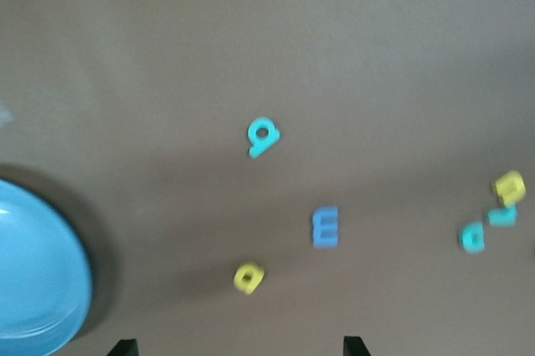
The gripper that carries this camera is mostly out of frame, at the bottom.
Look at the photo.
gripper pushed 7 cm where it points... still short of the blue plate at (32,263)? Yes
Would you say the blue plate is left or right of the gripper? left
